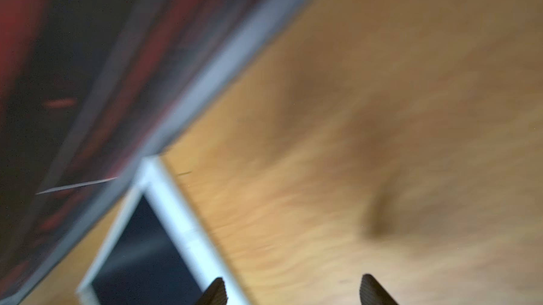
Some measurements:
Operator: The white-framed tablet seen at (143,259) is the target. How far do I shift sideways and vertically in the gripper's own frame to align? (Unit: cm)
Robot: 15 cm to the left, then 8 cm down
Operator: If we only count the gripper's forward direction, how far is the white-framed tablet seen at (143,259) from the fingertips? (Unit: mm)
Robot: 88 mm
